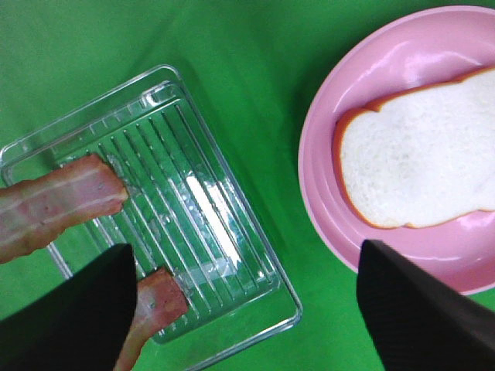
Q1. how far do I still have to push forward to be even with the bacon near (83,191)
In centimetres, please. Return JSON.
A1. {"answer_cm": 17.1}

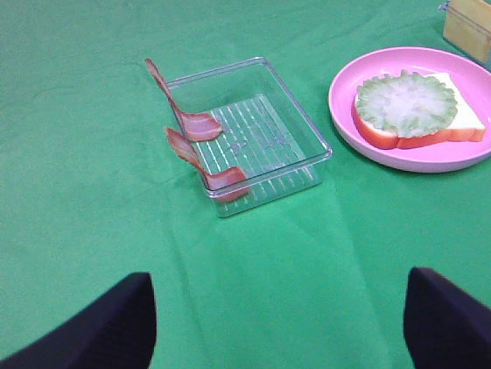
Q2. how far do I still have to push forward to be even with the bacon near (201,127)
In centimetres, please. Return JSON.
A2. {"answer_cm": 42.0}

